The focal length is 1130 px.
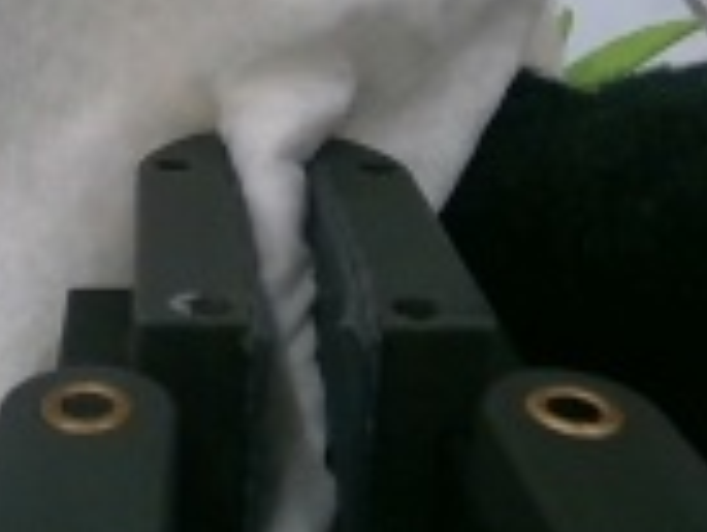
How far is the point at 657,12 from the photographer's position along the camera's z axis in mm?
416

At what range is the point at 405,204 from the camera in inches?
3.69

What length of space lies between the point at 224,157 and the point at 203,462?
0.111 feet

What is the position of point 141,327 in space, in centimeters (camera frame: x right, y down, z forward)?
(-1.5, 0.4, 7.7)

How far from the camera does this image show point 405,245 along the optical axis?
88 mm

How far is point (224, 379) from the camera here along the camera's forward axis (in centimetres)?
7.7

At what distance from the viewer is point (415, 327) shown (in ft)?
0.25

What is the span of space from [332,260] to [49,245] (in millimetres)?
32

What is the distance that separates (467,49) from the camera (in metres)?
0.12

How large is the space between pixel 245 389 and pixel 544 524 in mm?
22

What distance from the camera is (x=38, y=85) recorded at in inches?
3.84

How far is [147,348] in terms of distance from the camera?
7.7cm

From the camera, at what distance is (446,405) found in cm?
7.9

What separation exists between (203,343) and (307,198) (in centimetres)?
3.1

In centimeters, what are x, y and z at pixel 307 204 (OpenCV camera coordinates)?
(-0.5, -0.6, 10.4)

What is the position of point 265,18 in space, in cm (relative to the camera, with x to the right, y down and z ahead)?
(-0.8, -2.3, 10.1)

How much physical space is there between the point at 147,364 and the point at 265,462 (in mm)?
16
